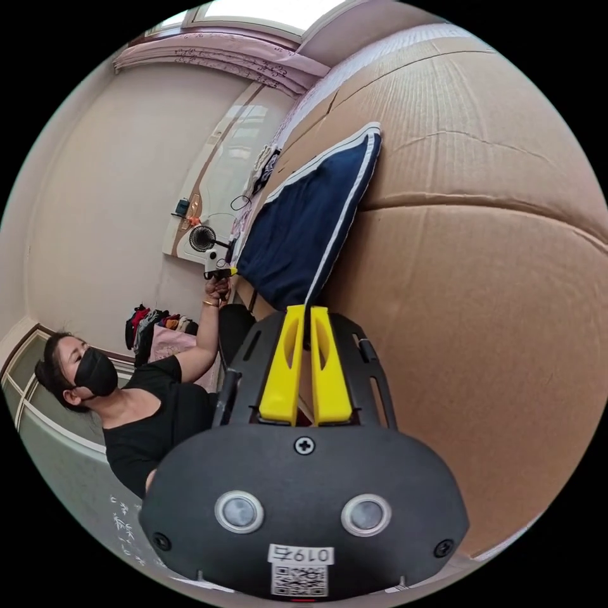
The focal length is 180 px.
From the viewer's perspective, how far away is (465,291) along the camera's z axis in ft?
0.50

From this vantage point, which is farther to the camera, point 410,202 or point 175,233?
point 175,233

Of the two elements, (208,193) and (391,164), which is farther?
(208,193)

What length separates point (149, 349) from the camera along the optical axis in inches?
71.70

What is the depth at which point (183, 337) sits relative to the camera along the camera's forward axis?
1.95m

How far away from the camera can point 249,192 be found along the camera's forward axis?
5.732 feet

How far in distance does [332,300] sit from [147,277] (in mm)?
3060

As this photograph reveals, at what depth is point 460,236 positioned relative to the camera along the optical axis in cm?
15.9

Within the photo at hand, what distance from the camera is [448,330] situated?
0.537 feet

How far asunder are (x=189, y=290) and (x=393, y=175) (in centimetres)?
289.3

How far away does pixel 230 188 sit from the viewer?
6.591 feet

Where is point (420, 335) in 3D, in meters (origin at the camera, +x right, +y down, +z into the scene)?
(0.141, 0.030, 0.192)

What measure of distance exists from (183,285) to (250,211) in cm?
157.6

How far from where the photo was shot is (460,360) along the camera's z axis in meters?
0.15

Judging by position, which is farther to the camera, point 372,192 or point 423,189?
point 372,192

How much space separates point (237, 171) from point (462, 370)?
299.0cm

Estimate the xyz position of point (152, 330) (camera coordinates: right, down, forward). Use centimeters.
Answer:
(-207.9, 26.7, 186.9)

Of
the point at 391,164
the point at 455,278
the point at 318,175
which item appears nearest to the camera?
the point at 455,278

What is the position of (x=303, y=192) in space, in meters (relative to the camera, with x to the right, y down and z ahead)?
(-0.009, -0.392, 0.514)

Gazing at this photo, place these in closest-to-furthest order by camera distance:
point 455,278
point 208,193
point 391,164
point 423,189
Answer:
point 455,278, point 423,189, point 391,164, point 208,193

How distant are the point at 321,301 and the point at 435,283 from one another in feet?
0.75

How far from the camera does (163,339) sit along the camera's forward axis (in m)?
1.87

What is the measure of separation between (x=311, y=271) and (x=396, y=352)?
249mm
